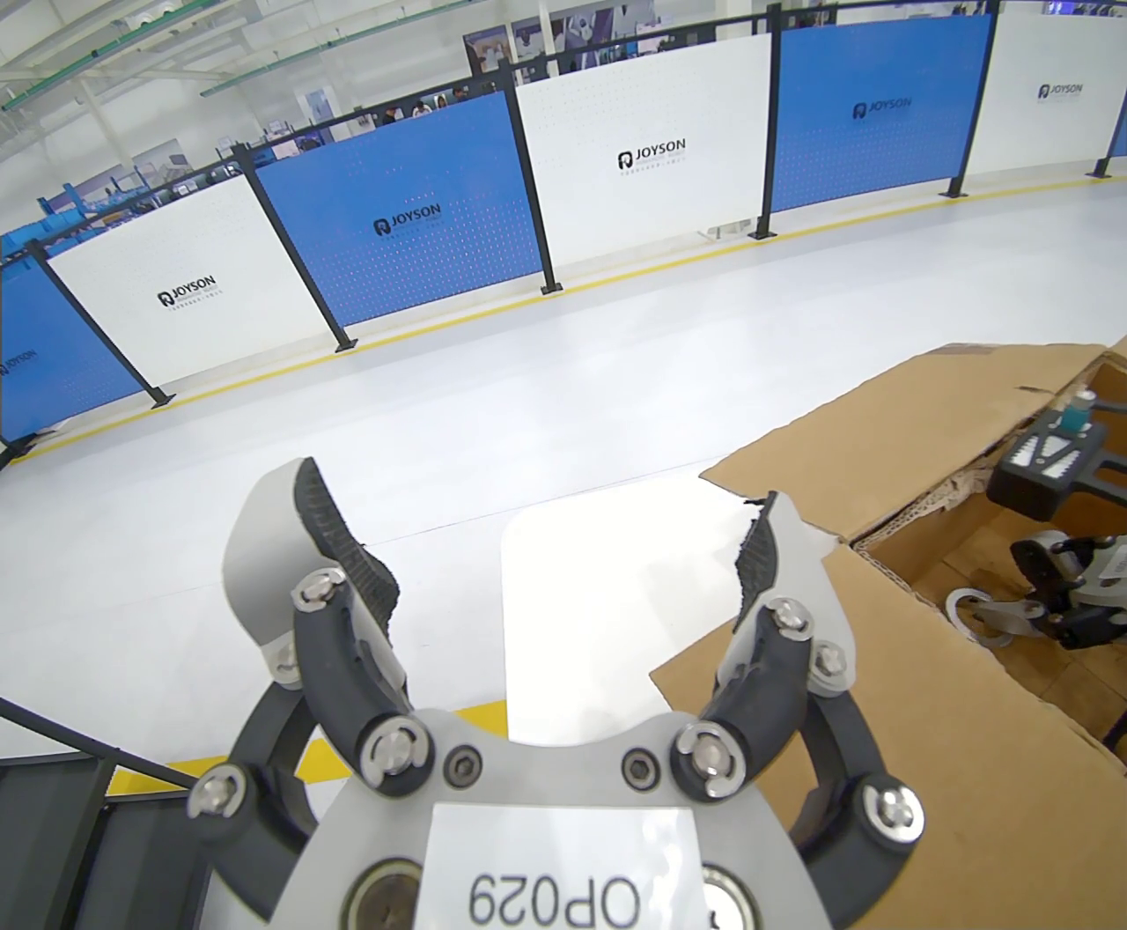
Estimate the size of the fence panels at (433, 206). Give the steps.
Actual size ~ 139.7 cm
Edges: (294, 247), (524, 180)
Size in pixels = sqrt((524 - 294)**2 + (247 - 180)**2) = 240 px
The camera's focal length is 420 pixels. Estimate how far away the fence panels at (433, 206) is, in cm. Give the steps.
Depth = focal length * actual size / size in pixels = 420 * 139.7 / 240 = 244.5 cm
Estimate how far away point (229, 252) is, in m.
2.349
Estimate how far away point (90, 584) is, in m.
1.541
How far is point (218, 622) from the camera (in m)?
1.295
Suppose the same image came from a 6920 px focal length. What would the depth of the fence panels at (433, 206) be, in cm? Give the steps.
Depth = focal length * actual size / size in pixels = 6920 * 139.7 / 240 = 4028.0 cm
